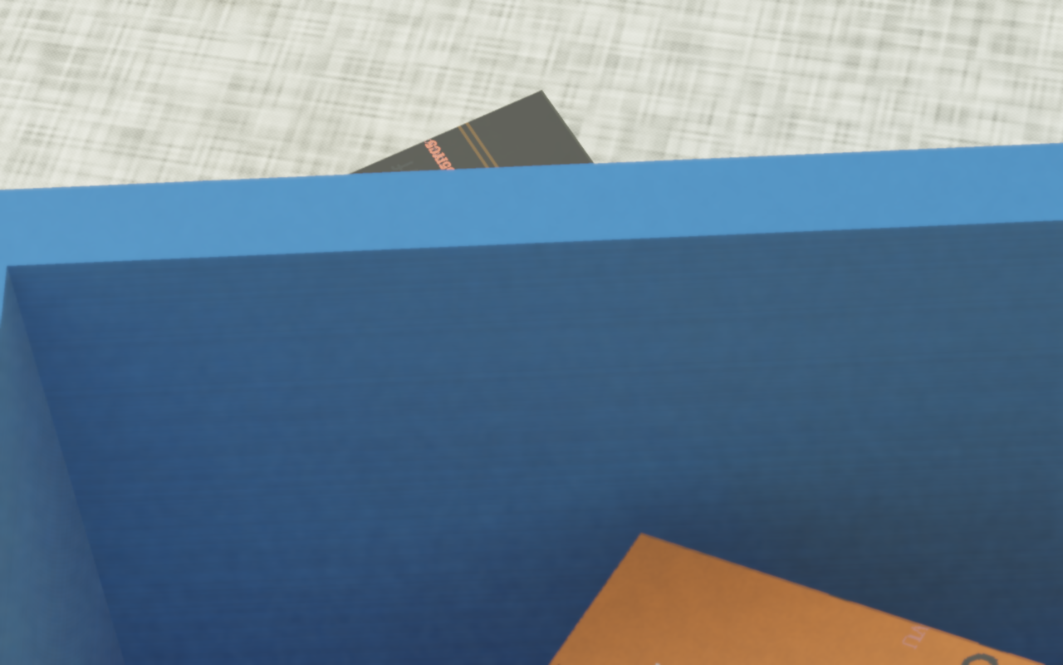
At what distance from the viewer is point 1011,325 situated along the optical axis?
0.43 m

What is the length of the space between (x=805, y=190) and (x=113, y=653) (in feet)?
0.44

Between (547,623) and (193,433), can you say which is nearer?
(193,433)

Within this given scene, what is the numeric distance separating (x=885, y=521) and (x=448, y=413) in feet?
0.22

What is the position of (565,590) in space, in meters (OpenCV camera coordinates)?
(0.005, 0.038, 0.478)

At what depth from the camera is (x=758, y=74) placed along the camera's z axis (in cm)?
65.1

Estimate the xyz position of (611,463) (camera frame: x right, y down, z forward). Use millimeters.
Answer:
(11, 18, 452)

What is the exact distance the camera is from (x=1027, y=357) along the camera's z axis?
433 mm

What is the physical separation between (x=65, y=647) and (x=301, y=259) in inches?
2.71

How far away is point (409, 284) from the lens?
419 mm

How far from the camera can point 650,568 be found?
0.44 m

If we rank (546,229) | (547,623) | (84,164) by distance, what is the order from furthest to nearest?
(84,164) > (547,623) > (546,229)

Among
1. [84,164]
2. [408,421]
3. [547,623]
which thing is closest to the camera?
[408,421]

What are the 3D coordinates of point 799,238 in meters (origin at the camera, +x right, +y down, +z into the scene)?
(0.034, -0.012, 0.412)

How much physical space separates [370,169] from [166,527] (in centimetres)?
15.3

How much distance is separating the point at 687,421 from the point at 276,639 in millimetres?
81

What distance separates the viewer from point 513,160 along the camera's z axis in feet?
1.98

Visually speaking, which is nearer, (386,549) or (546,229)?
(546,229)

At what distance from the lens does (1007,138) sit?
2.093ft

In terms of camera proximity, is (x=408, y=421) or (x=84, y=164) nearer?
(x=408, y=421)

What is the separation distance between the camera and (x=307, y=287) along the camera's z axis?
41.9 centimetres

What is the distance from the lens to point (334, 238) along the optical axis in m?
0.41
